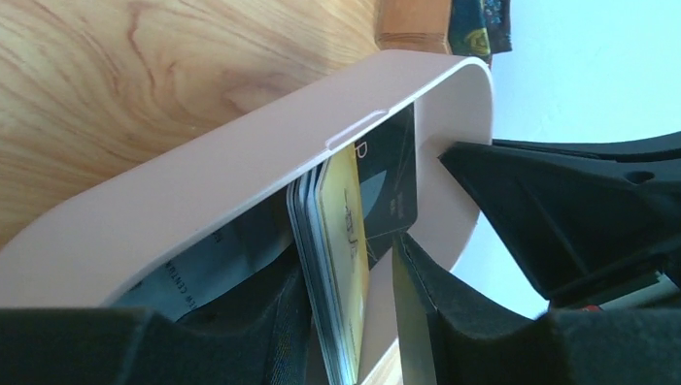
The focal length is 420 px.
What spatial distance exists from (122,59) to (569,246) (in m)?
0.18

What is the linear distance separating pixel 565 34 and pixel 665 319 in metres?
0.74

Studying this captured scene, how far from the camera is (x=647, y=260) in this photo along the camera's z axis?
151 millimetres

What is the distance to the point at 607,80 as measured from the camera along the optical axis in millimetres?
625

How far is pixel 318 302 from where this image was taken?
0.12 meters

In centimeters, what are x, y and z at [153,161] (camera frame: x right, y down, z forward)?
(-5.0, -0.8, 11.6)

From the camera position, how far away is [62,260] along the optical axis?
86mm

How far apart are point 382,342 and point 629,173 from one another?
0.12 meters

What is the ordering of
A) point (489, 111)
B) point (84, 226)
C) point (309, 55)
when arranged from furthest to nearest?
point (309, 55) > point (489, 111) > point (84, 226)

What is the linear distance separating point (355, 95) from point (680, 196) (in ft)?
0.40

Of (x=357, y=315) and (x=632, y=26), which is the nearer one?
(x=357, y=315)

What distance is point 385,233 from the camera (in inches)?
7.70

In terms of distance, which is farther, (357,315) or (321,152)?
(357,315)

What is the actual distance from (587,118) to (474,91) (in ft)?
1.88

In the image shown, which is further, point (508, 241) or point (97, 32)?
point (508, 241)

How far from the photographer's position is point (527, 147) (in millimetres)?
186

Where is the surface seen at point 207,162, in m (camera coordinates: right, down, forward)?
(-0.034, -0.008, 0.109)

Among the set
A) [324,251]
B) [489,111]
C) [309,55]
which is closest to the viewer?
[324,251]

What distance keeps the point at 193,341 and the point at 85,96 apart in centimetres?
9.3

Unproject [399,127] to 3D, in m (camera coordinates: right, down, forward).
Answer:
(0.026, -0.029, 0.184)

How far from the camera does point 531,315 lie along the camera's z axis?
2.258ft

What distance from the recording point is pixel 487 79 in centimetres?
16.6

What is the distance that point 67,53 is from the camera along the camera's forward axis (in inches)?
4.06
